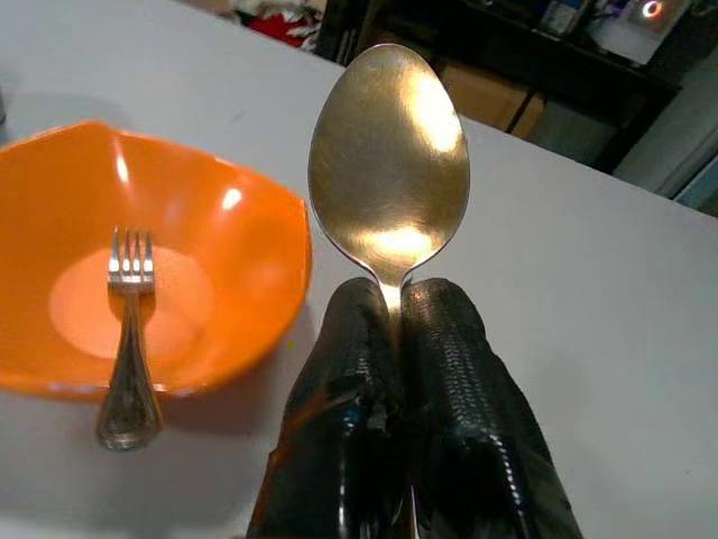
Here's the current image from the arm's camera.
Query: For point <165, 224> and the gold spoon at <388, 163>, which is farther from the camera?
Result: point <165, 224>
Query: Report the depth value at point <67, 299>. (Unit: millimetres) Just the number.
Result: 252
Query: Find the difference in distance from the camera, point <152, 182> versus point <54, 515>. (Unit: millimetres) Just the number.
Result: 108
